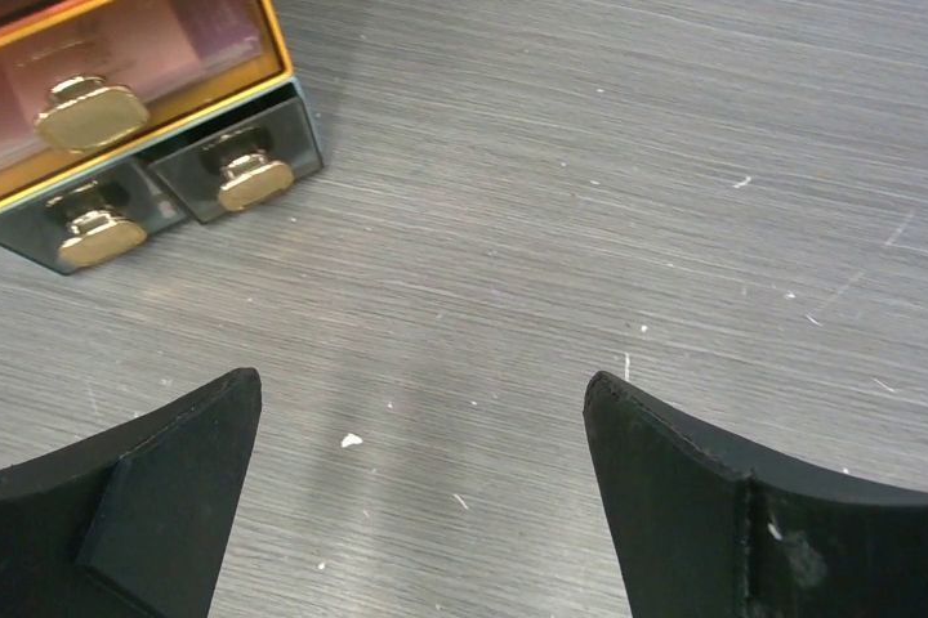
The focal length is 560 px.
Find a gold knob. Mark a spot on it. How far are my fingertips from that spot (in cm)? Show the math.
Where the fingertips would meet: at (417, 383), depth: about 14.9 cm
Gold knob: at (96, 115), depth: about 21.1 cm
Forward = object depth - fingertip depth = 21.1 - 14.9 = 6.2 cm
Right of the fingertips: about -12.4 cm
Down from the fingertips: about -9.5 cm
Distance = sqrt(forward^2 + right^2 + down^2) = sqrt(6.2^2 + (-12.4)^2 + (-9.5)^2) = 16.8 cm
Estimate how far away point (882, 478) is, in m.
0.29
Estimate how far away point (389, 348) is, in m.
0.30
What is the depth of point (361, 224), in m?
0.32
